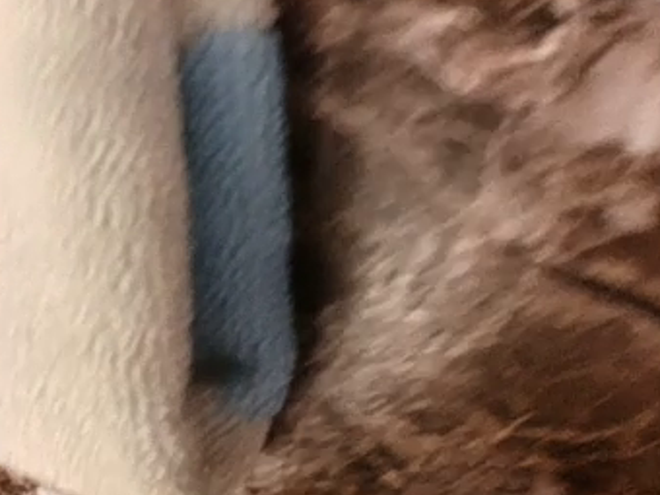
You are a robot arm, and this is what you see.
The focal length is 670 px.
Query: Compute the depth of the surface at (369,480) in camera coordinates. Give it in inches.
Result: 3.3
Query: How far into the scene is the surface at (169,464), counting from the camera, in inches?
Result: 2.9
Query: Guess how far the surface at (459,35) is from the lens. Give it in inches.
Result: 2.4
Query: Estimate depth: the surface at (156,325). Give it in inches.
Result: 2.7
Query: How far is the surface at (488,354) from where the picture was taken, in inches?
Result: 2.8
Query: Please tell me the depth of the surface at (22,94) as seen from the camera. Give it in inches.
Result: 2.5
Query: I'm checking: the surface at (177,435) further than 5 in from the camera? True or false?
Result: False
